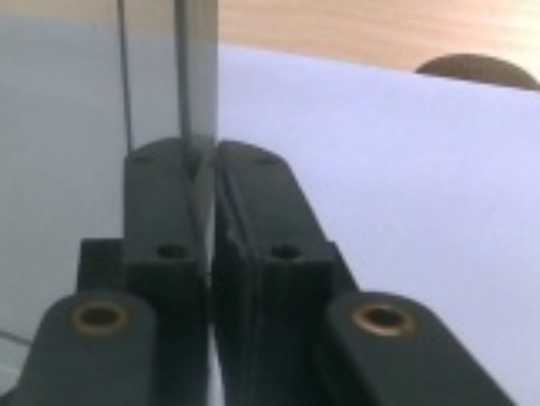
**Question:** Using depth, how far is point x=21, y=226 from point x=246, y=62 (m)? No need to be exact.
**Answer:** 0.15 m

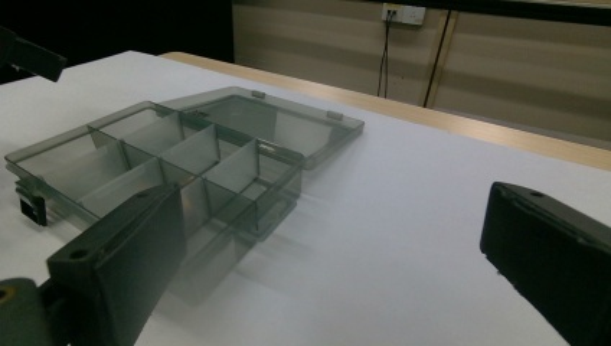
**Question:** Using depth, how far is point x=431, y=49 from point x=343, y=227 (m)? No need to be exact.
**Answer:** 1.36 m

